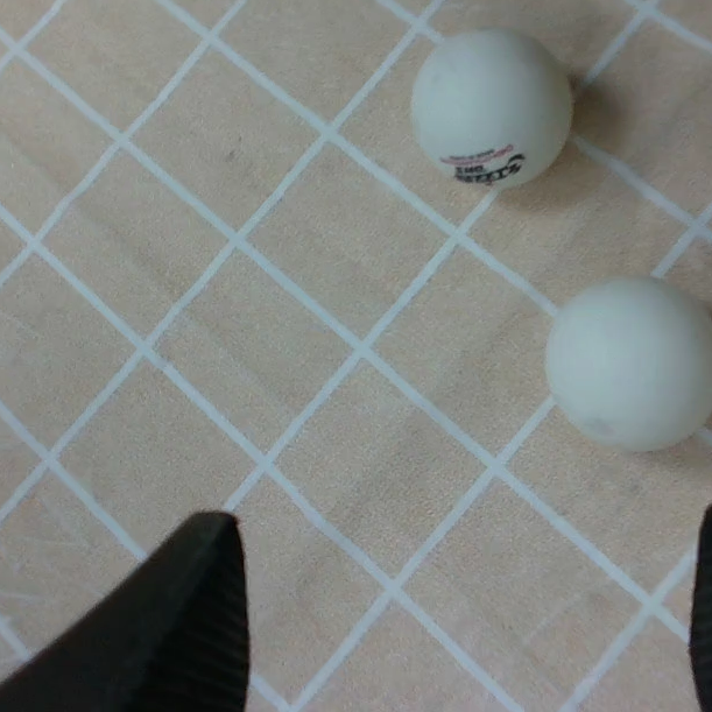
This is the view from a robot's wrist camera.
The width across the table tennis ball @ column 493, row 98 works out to 3.8 cm.
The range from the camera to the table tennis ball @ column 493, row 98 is 24.5 cm.
